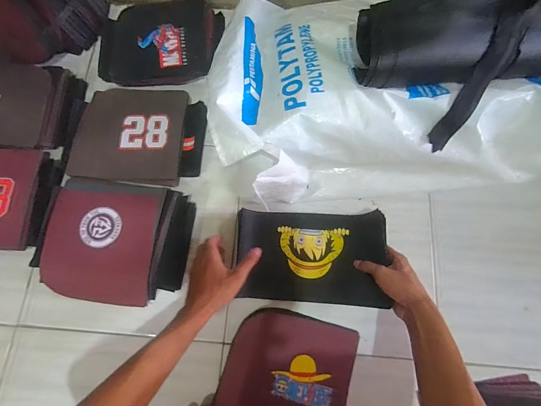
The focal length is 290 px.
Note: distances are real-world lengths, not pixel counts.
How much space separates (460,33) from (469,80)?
77 mm

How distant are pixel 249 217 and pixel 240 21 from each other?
40.0 cm

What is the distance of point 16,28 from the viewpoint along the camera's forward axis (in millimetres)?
601

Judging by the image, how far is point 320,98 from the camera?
522 mm

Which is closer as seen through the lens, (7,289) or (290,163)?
(290,163)

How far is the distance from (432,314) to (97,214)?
600 millimetres

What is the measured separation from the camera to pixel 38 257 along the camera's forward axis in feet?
1.813

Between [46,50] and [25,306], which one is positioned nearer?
[25,306]

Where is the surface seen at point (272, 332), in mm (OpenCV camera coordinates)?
(4, 243, 543)

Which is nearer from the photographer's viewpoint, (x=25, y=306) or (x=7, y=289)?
(x=25, y=306)

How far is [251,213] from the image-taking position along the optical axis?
0.553 metres

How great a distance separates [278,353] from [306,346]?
5.4 centimetres

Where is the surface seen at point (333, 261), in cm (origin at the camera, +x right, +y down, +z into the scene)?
(12.1, 11.3, 55.4)

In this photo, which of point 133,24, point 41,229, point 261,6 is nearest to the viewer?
point 41,229

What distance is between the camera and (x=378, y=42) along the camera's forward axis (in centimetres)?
47.3

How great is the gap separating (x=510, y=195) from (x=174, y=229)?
0.703 metres

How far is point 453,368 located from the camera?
358 mm

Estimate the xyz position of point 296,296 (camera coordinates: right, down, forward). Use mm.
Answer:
(50, 179, 555)

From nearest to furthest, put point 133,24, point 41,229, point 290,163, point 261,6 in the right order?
point 290,163 → point 41,229 → point 261,6 → point 133,24

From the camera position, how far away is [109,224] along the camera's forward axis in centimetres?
55.8

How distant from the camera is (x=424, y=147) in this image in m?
0.533

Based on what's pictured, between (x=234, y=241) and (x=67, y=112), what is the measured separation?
473mm

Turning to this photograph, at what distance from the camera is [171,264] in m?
0.555
